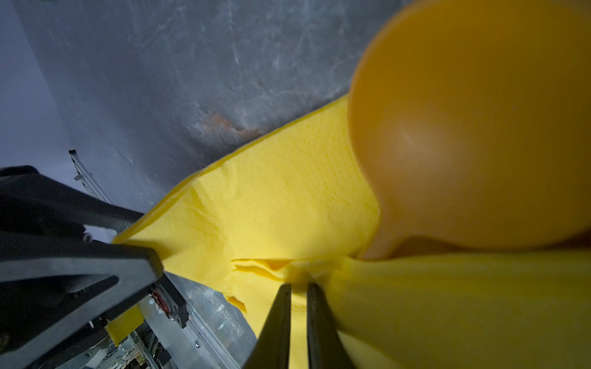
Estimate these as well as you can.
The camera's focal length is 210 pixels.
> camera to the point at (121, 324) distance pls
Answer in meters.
Approximately 0.609 meters
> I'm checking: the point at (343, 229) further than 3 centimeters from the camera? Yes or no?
Yes
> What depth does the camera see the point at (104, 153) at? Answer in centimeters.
Approximately 25.8 centimeters
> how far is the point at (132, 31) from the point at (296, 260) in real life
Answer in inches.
Approximately 5.7 inches
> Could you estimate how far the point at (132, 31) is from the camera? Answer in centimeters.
Approximately 11.5 centimeters
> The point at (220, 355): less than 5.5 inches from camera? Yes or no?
No
